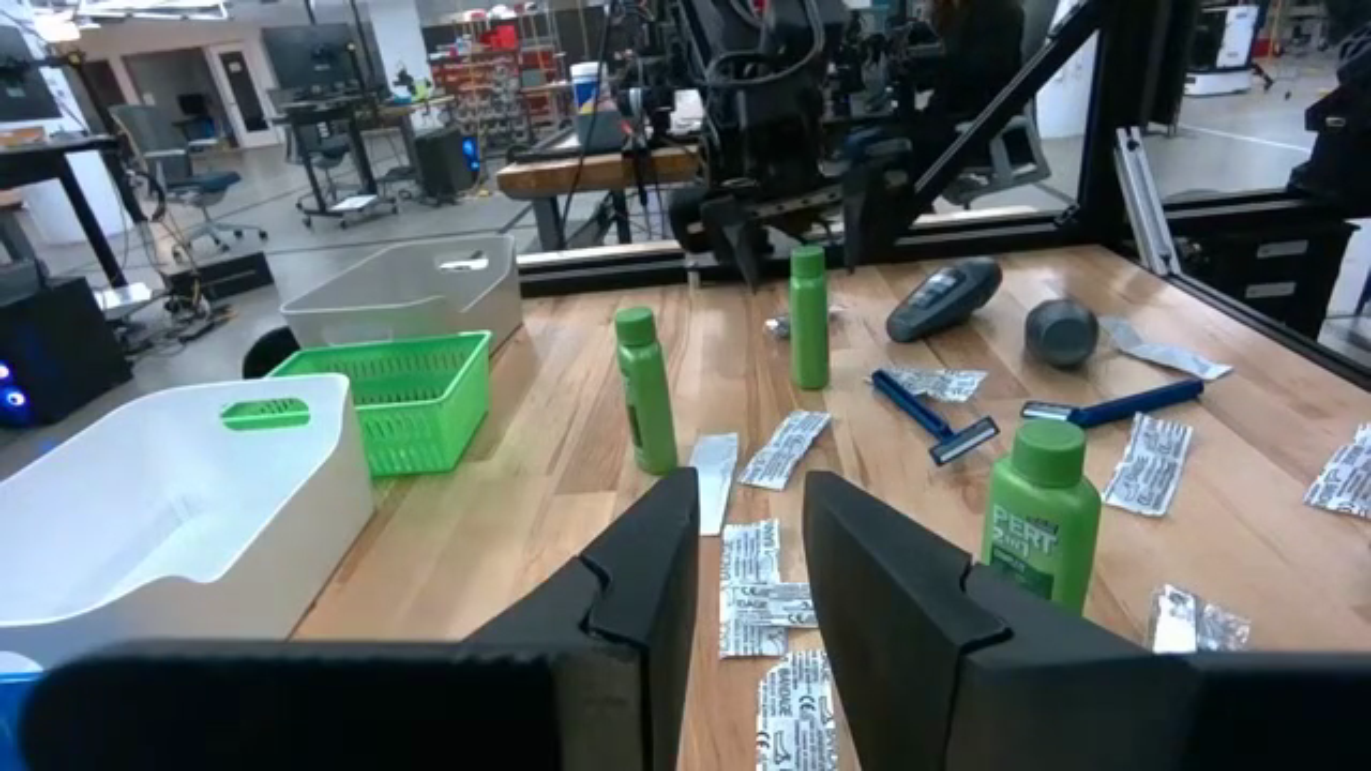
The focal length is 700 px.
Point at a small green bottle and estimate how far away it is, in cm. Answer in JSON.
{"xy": [806, 258], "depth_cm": 45.3}
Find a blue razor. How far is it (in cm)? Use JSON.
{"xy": [965, 440], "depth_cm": 39.1}
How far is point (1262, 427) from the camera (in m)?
0.390
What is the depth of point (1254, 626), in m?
0.276
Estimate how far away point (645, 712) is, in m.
0.060
